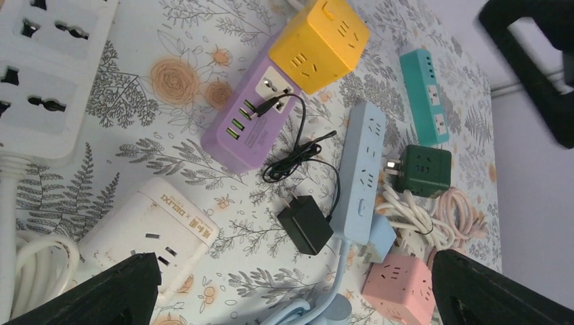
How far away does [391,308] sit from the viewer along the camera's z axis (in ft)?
1.086

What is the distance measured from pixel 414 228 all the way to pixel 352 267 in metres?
0.115

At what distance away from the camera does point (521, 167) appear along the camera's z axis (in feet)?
2.338

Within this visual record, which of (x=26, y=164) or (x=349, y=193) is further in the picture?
(x=349, y=193)

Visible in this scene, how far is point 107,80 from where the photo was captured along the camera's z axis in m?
0.214

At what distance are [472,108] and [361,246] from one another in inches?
20.34

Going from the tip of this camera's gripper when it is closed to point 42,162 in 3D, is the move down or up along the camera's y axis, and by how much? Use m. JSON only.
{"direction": "up", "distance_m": 0.034}

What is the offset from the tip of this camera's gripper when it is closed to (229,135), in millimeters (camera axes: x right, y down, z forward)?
(-49, -55, 139)

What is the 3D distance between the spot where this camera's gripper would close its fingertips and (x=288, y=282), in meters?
0.211

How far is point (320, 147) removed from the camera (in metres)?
0.320

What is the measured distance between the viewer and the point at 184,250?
17.6 cm

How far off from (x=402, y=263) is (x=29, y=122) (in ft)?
1.181

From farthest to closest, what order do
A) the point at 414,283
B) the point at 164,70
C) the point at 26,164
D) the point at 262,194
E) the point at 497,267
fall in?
the point at 497,267 → the point at 414,283 → the point at 262,194 → the point at 164,70 → the point at 26,164

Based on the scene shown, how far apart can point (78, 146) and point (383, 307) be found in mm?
346

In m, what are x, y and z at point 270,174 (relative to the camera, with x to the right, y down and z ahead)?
(-0.017, 0.012, 0.288)

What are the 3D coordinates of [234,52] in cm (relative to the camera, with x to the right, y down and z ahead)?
(-5.3, -10.7, 28.7)

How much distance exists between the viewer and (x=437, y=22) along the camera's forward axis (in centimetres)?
61.5

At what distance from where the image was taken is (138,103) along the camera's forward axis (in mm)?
225

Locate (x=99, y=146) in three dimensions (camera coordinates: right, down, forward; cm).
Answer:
(-13.3, -1.1, 20.5)

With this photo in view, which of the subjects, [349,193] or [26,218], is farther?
[349,193]

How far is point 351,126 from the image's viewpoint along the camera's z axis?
0.370 m

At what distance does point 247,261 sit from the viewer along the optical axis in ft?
0.868

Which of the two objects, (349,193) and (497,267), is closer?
(349,193)

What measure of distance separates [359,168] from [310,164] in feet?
0.192

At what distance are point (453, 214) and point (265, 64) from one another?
45.3 cm

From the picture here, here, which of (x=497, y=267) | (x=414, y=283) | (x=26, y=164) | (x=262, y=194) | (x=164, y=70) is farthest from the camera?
(x=497, y=267)

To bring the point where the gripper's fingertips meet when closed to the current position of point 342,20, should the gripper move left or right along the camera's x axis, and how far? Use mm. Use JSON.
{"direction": "right", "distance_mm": 44}
